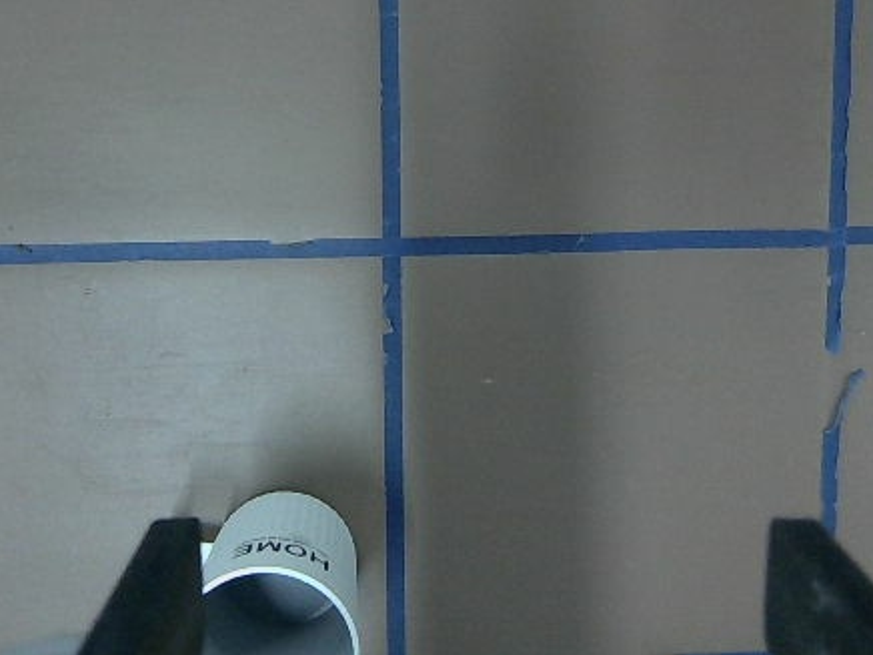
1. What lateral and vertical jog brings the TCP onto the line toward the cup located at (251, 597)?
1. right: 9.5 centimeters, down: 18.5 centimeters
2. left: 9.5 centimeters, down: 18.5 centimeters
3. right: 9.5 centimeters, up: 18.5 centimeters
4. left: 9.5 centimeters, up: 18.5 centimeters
2
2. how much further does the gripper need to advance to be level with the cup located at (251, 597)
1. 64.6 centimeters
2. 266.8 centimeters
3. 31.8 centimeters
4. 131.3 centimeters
3
